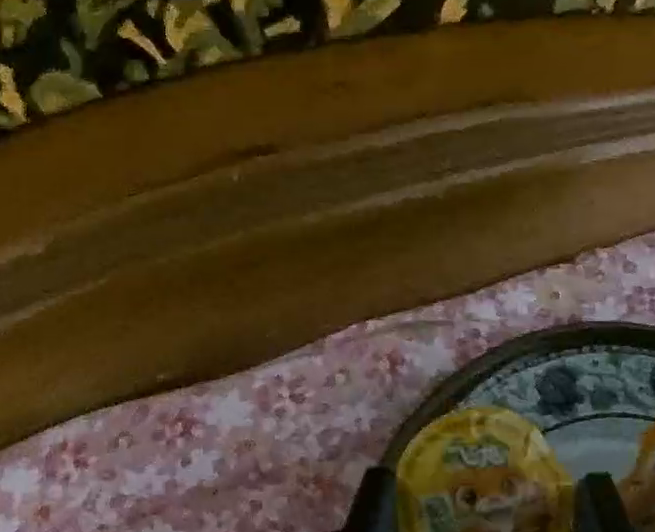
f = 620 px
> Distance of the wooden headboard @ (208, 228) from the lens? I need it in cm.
12.9 centimetres
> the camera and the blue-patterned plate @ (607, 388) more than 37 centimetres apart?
No
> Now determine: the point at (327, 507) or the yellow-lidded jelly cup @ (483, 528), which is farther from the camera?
The point at (327, 507)
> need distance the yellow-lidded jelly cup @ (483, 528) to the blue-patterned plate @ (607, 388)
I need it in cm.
8.7 centimetres
